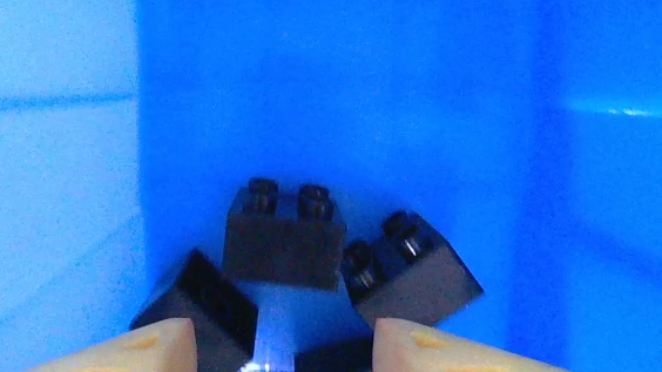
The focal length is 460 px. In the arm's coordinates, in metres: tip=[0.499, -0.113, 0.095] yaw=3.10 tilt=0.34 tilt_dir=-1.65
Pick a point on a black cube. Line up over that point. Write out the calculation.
Black cube: pixel (407, 276)
Spot straight below the gripper: (280, 282)
Error right in the image: about 0.035 m
Error up in the image: about 0.001 m
Image right, in the arm's axes = (cos(yaw), sin(yaw)) = (cos(3.10), sin(3.10)) = (-0.999, 0.042)
Image up, in the arm's axes = (-sin(yaw), cos(yaw)) = (-0.042, -0.999)
Move = error right * image right + error up * image up = 0.035 * (-0.999, 0.042) + 0.001 * (-0.042, -0.999) = (-0.035, 0.000) m
Target = tip + move = (0.499, -0.113) + (-0.035, 0.000) = (0.464, -0.113) m
Length of the move = sqrt((-0.035)^2 + 0.000^2) = 0.035 m
Lined up before the move (within 0.02 m)? 0.035 >= 0.02, so no
